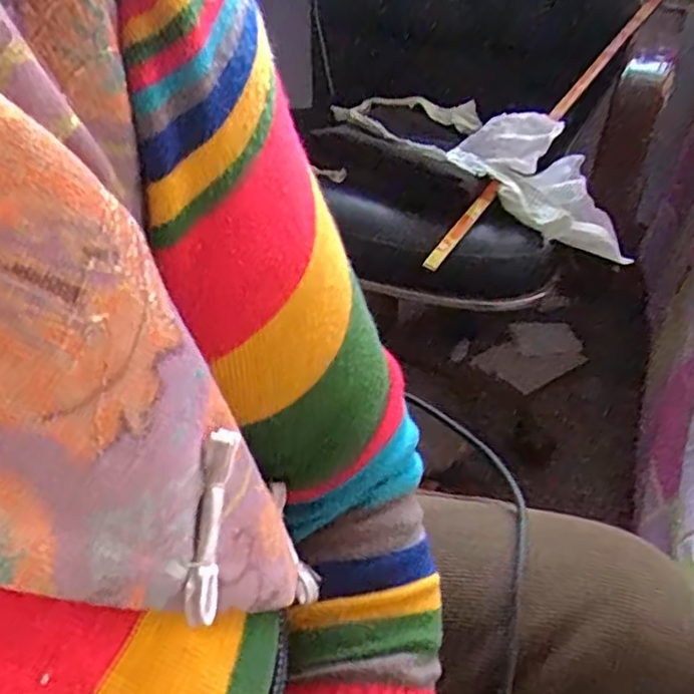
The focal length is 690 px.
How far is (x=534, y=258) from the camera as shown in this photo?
67.2 cm

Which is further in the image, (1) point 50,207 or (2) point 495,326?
(2) point 495,326

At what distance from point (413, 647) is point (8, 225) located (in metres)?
0.210

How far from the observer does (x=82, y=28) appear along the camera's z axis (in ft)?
0.442

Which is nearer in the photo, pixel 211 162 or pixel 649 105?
pixel 211 162

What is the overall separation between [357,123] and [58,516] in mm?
736

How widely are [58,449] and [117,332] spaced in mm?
24

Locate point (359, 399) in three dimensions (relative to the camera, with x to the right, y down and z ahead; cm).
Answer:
(0.4, 1.9, 24.7)

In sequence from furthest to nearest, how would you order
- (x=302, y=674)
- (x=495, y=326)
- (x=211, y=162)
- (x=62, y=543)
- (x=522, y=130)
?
(x=495, y=326) → (x=522, y=130) → (x=302, y=674) → (x=211, y=162) → (x=62, y=543)

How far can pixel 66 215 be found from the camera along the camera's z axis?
0.119 metres

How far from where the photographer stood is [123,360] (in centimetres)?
13.6

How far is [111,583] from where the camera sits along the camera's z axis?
0.479 ft

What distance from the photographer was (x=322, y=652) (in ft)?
0.806

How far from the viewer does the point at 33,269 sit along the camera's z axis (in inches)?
4.65

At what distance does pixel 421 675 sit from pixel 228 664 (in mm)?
101

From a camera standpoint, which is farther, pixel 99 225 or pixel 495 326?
pixel 495 326

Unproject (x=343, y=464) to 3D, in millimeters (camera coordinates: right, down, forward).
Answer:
(-1, 43, 252)

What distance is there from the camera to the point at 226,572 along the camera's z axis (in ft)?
0.574

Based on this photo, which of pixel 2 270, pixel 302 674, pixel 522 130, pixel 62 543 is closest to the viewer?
pixel 2 270

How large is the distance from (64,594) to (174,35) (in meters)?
0.119

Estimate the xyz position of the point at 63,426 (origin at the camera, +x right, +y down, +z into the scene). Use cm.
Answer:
(-5.3, 1.5, 12.9)

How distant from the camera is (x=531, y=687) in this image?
337mm

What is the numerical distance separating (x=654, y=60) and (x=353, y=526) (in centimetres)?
61.1
